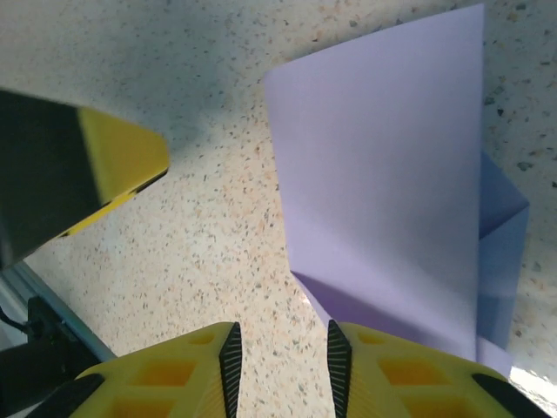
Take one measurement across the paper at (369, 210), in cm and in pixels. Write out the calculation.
Actual span ≈ 10.1 cm
Endpoints: (286, 229), (505, 180)
Apparent span = √((505 - 286)² + (229 - 180)²) = 224 px
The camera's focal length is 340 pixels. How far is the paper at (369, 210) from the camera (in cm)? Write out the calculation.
Distance from the camera = focal length · actual span / apparent span = 340 · 10.1 / 224 = 15.3 cm
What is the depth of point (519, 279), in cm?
12.3
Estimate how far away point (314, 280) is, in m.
0.175
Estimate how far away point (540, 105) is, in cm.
11.6
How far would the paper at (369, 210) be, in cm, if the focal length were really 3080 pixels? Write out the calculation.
Distance from the camera = focal length · actual span / apparent span = 3080 · 10.1 / 224 = 138.9 cm
